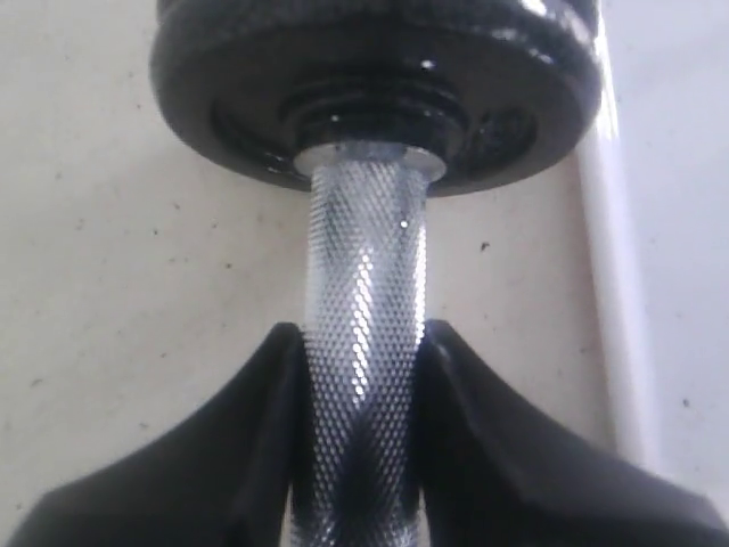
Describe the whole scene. A dumbbell with a shiny, knurled metal handle and a rounded black weight is seen over a pale, speckled surface. Two dark, blurry gripper fingers reach in from the bottom on either side of the handle. A whitish strip runs down the right side of the view.
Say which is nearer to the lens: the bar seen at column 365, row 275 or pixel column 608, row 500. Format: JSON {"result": "pixel column 608, row 500"}
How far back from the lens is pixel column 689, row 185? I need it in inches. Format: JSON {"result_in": 7.8}
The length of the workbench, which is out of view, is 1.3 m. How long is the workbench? The workbench is 1.3 m long.
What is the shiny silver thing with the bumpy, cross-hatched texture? It is the metal handle of a dumbbell.
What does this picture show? It shows a close-up of a dumbbell with a textured metal handle and a black weight, with dark gripper fingers on either side of the handle.
